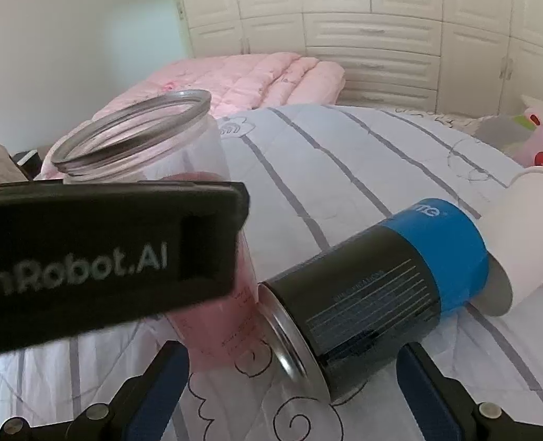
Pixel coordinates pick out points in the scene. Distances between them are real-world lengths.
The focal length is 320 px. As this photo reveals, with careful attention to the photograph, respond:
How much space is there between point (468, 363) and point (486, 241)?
6.7 centimetres

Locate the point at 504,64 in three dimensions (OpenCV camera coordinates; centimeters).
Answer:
(125.3, -92.8, 130.0)

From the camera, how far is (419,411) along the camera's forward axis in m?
0.080

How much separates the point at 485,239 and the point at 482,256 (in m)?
0.016

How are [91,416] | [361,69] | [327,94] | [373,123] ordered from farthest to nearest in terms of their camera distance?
[361,69] → [327,94] → [373,123] → [91,416]

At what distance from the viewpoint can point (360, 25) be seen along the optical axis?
1.531m

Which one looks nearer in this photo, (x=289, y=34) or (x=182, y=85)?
(x=182, y=85)

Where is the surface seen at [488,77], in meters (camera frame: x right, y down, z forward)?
(1.190, -0.859, 1.398)

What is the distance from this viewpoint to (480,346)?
0.143 meters

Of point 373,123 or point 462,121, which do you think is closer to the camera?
point 373,123

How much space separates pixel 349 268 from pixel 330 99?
114.8 centimetres

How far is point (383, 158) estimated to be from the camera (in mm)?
296

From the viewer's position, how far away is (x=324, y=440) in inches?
4.88

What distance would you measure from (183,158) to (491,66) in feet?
6.420

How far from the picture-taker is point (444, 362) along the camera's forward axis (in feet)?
0.466

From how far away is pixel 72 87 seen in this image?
2.160 m

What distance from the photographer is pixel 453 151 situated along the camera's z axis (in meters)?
0.298

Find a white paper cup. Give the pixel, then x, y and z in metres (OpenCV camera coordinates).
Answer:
[532,239], at (0.143, 0.005, 0.136)
